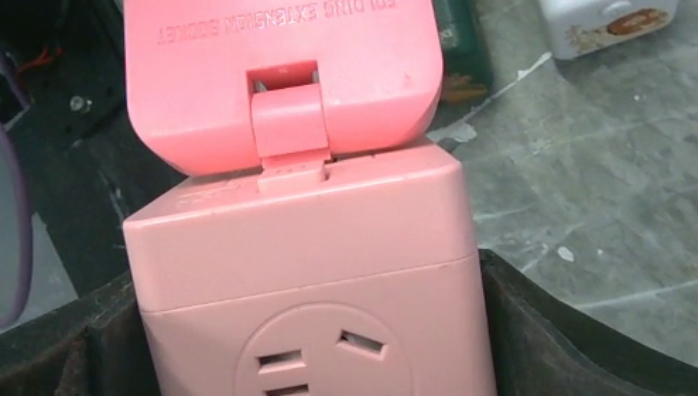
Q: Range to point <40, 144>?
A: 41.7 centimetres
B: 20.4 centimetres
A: A
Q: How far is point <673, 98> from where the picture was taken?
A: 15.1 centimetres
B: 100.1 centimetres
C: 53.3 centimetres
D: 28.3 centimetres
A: D
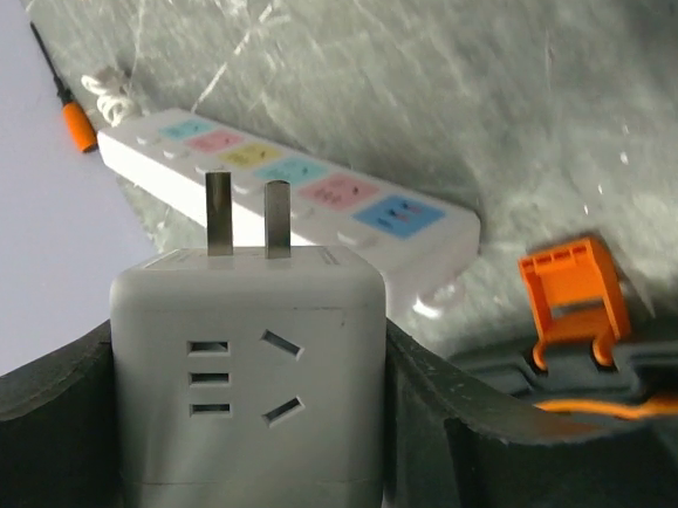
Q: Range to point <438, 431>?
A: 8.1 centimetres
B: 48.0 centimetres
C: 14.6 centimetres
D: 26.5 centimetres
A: A
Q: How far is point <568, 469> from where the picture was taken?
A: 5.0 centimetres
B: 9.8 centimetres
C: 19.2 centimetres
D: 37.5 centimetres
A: A
